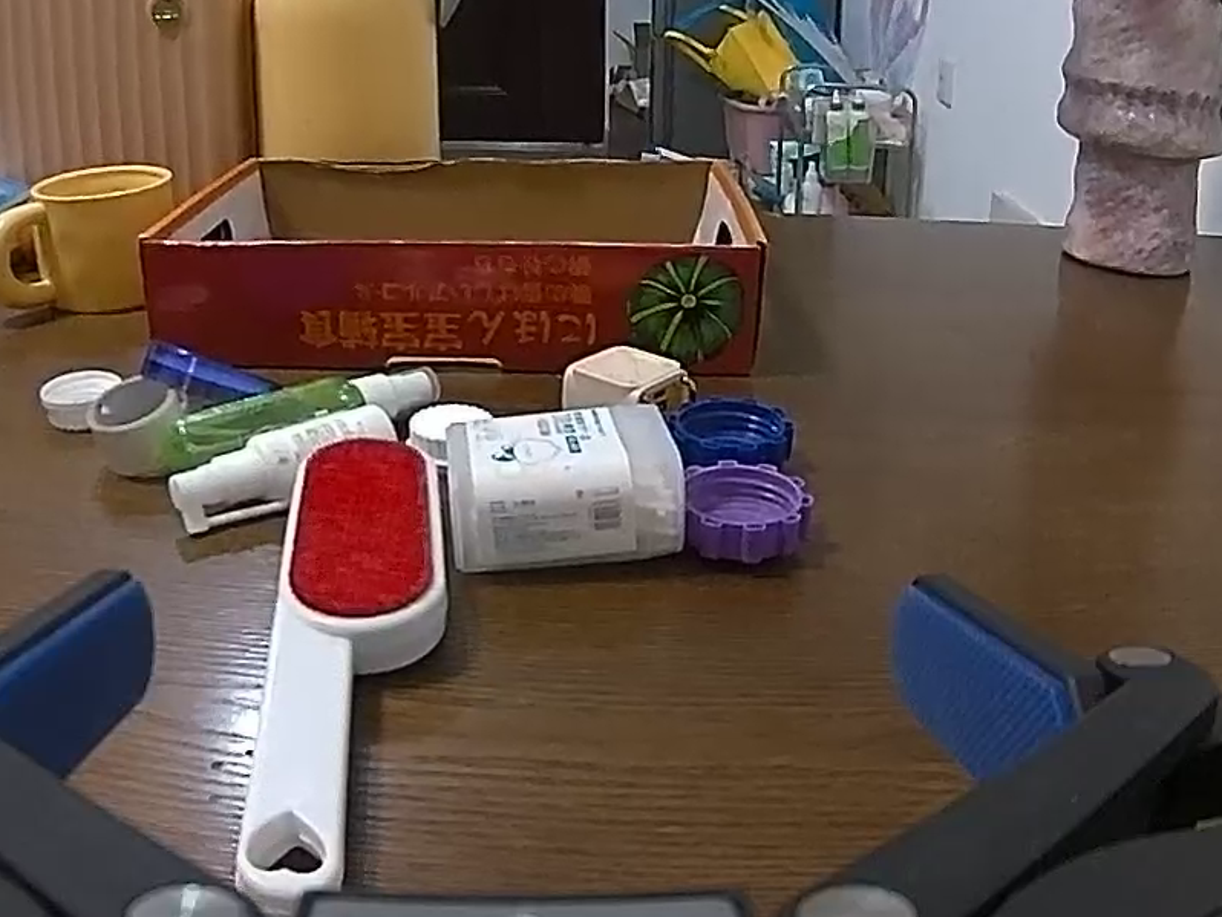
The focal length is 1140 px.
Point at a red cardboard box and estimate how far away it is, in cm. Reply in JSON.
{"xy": [527, 264], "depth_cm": 56.7}
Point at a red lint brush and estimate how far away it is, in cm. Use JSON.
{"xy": [366, 539], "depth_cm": 37.6}
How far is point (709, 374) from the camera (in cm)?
58.7
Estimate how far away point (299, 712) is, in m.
0.299
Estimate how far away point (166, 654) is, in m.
0.356
